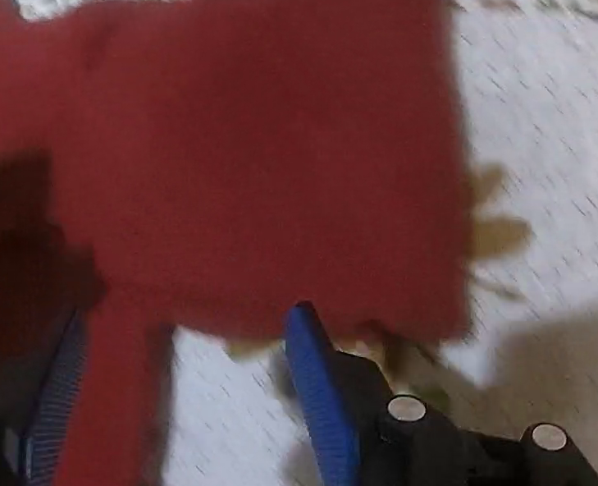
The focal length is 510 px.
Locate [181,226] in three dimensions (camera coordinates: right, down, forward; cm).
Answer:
(-5.1, -0.7, 21.7)

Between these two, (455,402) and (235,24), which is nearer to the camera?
(455,402)

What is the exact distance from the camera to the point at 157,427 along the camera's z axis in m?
0.21

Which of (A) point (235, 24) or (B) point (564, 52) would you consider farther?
(A) point (235, 24)

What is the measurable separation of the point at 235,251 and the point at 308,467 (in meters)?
0.10

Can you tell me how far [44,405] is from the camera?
8.0 centimetres

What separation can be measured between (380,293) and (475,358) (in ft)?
0.15

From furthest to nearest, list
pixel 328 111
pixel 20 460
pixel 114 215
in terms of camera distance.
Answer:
1. pixel 114 215
2. pixel 328 111
3. pixel 20 460

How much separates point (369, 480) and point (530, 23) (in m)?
0.19

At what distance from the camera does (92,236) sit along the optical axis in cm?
23.1

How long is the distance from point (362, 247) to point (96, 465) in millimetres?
152

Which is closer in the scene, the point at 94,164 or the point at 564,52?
the point at 564,52

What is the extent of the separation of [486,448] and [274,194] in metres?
0.14

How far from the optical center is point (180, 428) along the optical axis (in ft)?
0.69

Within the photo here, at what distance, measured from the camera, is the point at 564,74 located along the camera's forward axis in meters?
0.18

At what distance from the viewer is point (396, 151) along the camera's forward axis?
7.58 inches

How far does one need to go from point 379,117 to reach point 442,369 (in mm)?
100

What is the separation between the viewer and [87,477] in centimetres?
20.2

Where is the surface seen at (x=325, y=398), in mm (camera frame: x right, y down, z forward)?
(6, 31, 97)

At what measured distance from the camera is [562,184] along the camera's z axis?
17.4cm

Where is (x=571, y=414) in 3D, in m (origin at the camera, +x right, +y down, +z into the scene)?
(0.107, 0.067, 0.165)

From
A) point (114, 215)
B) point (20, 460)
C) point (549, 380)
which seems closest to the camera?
point (20, 460)

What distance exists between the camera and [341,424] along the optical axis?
86mm
